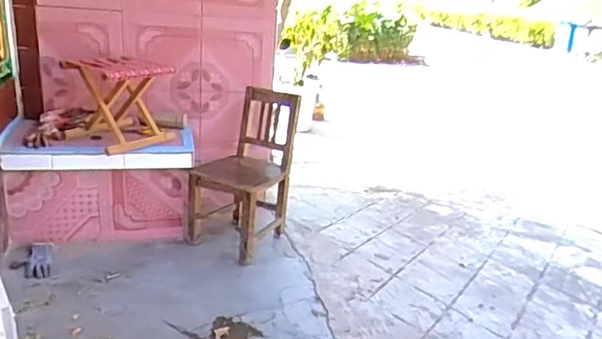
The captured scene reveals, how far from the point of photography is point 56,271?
1.669 m

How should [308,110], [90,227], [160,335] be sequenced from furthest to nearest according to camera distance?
[308,110] > [90,227] > [160,335]

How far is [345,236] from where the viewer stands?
6.150ft

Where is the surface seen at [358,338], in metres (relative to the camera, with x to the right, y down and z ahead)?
(0.159, 0.463, 1.450)

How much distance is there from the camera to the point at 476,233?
1.843 metres

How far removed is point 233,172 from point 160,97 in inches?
15.45

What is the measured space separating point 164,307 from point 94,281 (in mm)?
267

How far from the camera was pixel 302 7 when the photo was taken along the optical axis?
231.5cm

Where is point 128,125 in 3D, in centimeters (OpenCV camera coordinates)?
(-56.9, -14.5, 174.6)

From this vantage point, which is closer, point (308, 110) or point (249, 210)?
point (249, 210)

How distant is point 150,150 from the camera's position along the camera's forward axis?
1641 mm

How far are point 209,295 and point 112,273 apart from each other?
33.4 cm

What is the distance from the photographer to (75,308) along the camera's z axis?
5.018 feet

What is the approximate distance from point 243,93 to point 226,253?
544mm

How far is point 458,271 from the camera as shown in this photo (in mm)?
1693

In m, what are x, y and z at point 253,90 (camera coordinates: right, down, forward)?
(-0.151, -0.253, 1.686)

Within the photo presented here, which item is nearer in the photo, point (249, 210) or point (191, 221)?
point (249, 210)

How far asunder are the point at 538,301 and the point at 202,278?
101.6cm

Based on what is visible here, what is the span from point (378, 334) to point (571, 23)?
145.7 cm

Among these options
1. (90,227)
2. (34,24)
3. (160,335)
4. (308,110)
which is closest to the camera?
(160,335)

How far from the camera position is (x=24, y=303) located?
1522 mm

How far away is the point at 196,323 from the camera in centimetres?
148.5

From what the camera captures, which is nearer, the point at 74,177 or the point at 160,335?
the point at 160,335
